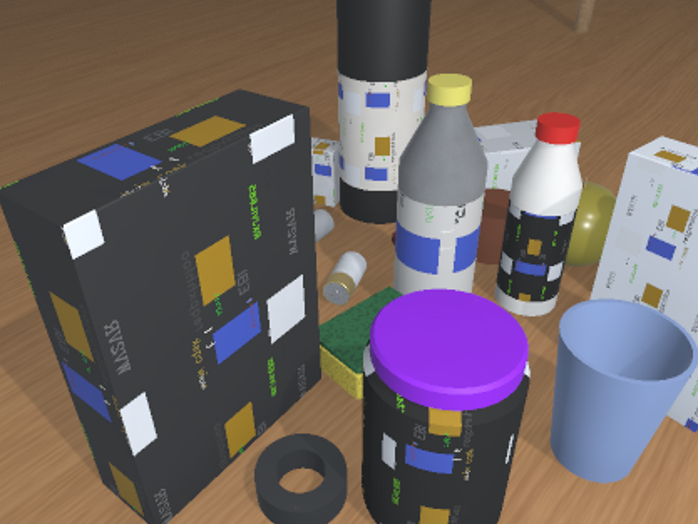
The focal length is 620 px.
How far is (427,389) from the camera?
11.61 inches

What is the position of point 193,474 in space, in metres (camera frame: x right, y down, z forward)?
(-0.098, 0.133, 0.385)

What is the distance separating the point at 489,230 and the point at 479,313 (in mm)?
263

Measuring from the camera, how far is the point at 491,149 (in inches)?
24.93

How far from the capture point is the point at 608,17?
134.7cm

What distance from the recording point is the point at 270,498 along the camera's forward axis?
37.5cm

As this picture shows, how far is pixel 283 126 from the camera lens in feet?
1.126

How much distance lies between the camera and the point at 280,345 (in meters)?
0.417

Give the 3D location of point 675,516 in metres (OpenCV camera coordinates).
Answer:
(0.196, 0.153, 0.391)

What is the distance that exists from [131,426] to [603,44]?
1.157 meters

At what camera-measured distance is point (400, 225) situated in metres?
0.490

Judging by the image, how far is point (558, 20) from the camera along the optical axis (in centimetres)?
133.6

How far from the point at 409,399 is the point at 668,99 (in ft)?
2.769

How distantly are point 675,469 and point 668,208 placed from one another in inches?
6.67

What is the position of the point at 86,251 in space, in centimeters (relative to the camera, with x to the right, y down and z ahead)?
(-11.5, -0.4, 26.3)

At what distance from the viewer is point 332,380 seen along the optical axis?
18.95 inches
